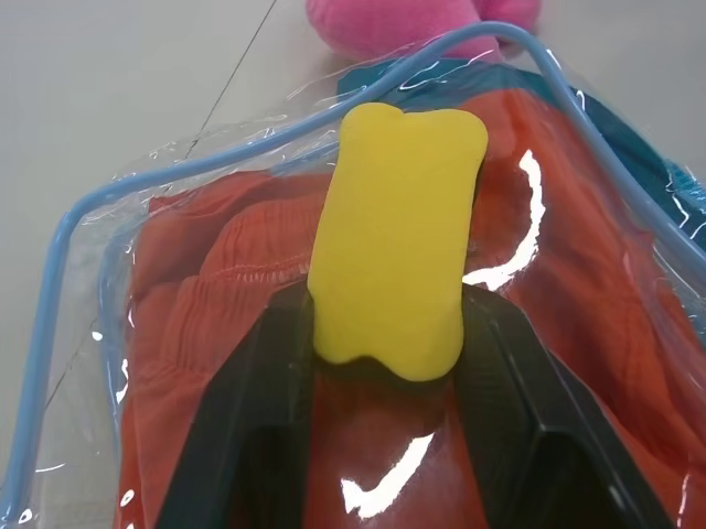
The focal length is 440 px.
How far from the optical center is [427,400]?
3.45 inches

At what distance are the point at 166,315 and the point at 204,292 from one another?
12mm

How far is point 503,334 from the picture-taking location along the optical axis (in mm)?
72

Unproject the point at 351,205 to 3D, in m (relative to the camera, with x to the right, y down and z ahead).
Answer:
(0.000, -0.014, 0.100)

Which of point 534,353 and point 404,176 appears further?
point 404,176

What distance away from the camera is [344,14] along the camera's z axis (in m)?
0.197

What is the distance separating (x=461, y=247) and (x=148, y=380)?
0.082 meters

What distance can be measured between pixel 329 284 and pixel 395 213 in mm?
22

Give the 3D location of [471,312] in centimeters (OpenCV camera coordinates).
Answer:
(2.3, 0.9, 8.3)

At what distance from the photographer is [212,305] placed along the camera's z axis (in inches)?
4.67

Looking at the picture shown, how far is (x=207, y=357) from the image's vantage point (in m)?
0.108

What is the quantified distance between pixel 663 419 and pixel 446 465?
0.042 metres

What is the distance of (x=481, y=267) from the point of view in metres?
0.110

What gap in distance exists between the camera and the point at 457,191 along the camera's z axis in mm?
99

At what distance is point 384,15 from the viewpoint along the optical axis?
7.38 inches

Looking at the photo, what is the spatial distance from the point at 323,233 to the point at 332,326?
0.074 feet

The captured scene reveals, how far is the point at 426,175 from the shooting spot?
0.101m

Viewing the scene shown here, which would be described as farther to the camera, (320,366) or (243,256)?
(243,256)

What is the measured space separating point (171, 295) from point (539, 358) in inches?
3.93

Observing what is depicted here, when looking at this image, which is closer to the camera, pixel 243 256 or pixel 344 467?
pixel 344 467

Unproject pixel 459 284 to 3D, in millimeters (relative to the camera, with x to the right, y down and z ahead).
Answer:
(22, 4, 89)
